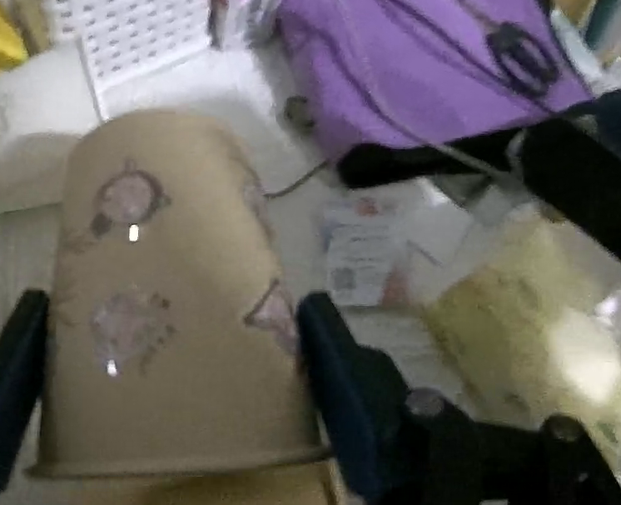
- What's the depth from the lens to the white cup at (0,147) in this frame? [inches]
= 6.2
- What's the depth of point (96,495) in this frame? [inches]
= 5.2
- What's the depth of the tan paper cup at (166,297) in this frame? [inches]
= 3.6
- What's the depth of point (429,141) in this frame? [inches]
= 10.1
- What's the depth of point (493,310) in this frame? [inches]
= 7.6
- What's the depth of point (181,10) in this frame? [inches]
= 9.0
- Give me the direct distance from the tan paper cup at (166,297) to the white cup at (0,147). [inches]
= 4.6
